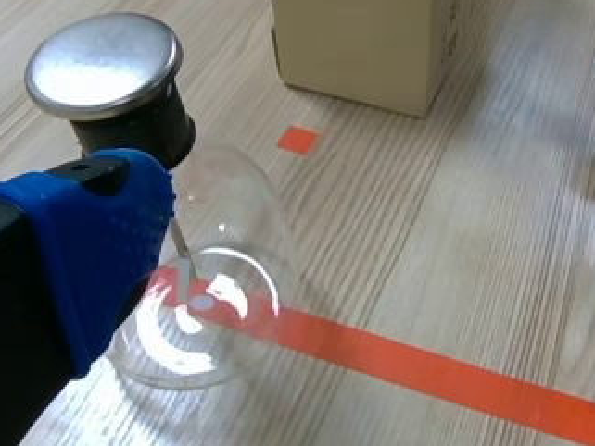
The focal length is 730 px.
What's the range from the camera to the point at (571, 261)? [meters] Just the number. 0.354
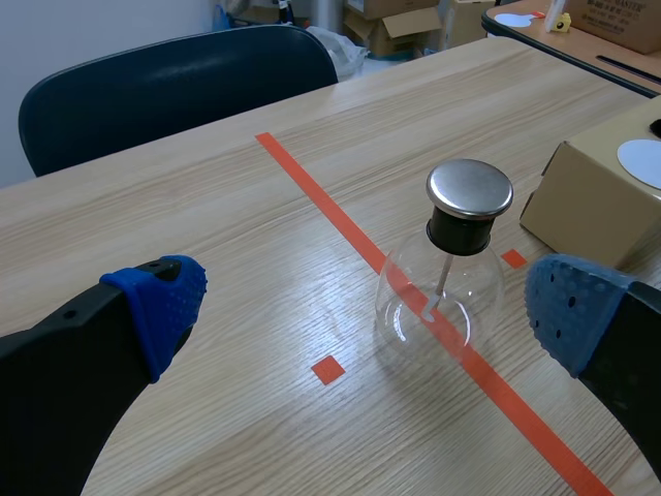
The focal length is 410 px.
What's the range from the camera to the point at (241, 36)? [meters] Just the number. 0.562
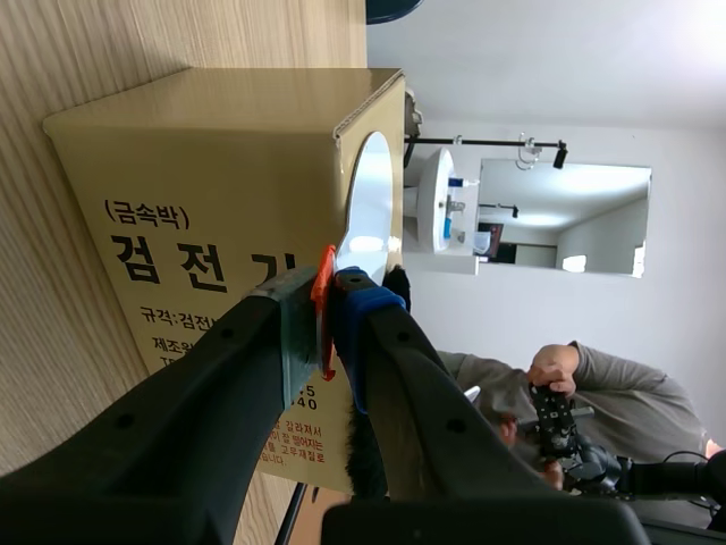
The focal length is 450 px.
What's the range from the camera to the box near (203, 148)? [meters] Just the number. 0.131
